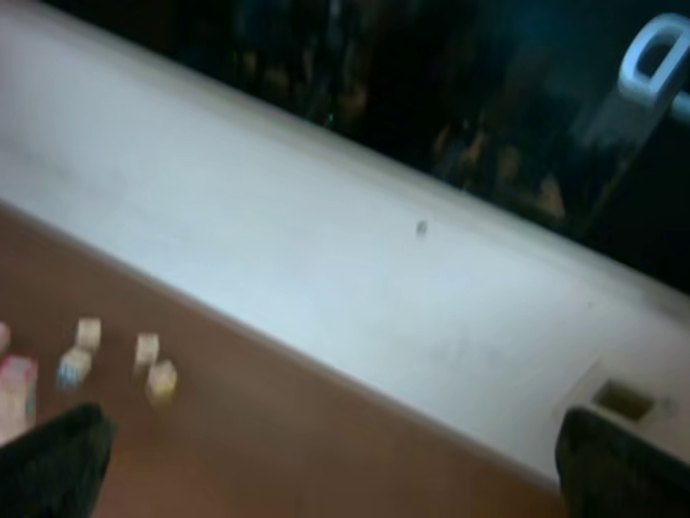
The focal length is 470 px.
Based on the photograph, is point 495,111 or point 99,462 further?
point 495,111

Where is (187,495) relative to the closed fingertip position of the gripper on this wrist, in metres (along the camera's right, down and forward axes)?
(-0.198, 0.268, 0.492)

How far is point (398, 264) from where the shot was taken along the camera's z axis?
756 millimetres

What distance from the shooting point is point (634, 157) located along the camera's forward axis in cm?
60.8

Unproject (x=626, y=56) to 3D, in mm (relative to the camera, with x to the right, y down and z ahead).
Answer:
(338, -243, 566)

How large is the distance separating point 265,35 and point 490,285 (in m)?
0.50

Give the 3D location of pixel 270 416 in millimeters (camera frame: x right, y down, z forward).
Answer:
(-118, 251, 740)

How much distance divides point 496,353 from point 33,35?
3.083 ft

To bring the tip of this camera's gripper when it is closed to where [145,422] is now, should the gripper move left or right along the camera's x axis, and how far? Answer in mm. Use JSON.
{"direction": "left", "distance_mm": 278}

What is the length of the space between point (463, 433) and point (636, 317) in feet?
1.17

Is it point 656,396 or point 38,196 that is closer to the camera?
point 656,396

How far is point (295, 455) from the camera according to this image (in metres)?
0.70

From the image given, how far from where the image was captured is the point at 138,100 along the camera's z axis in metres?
0.76

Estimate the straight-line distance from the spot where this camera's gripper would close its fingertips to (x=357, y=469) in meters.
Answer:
0.69

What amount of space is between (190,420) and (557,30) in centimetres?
71.8

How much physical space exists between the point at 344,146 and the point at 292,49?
0.16 metres

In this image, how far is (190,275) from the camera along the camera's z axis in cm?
88.0

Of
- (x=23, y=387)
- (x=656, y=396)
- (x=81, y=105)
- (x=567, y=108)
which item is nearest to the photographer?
(x=23, y=387)

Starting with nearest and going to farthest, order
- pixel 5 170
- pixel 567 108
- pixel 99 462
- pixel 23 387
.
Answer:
1. pixel 99 462
2. pixel 23 387
3. pixel 567 108
4. pixel 5 170

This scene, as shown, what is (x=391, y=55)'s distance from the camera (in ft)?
2.09

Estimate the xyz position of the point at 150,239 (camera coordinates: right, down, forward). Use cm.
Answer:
(-36.9, -3.7, 87.2)

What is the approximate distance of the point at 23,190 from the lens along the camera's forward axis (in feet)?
2.97

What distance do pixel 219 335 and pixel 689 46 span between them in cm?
79.7

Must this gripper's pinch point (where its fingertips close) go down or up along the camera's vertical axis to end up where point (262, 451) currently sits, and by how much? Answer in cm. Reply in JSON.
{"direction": "down", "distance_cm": 24.8}

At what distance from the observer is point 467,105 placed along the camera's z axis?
0.64 metres

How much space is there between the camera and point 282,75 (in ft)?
2.26

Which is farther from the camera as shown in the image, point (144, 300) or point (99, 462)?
point (144, 300)
